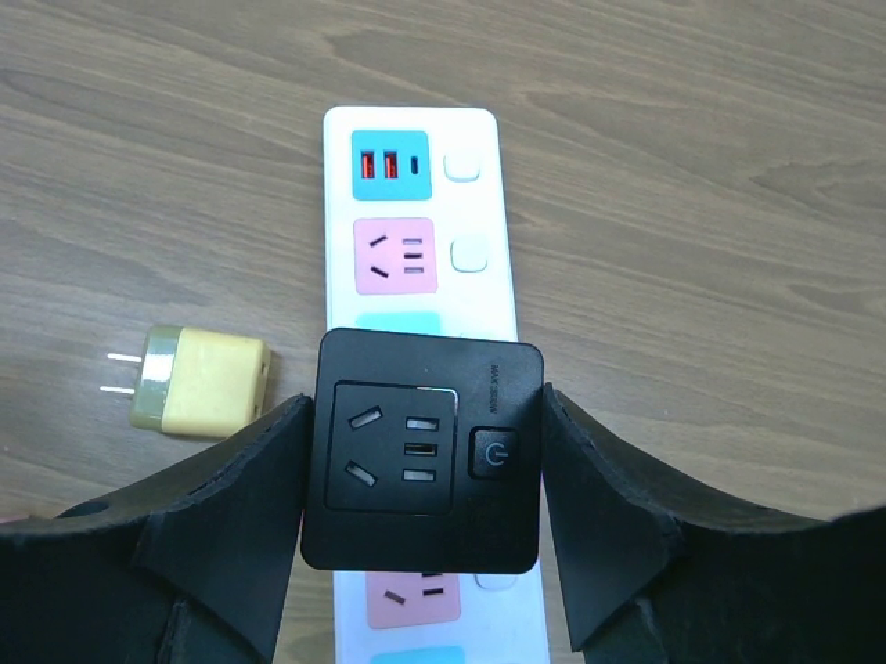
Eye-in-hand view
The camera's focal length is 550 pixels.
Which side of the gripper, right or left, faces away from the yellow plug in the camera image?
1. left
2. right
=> 2
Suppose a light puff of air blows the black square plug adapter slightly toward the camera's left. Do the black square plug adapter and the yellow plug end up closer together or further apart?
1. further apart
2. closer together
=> 2
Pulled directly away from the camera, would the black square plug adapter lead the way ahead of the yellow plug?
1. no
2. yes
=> 1
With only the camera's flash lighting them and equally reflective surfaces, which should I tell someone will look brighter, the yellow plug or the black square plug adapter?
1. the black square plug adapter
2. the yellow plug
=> 1
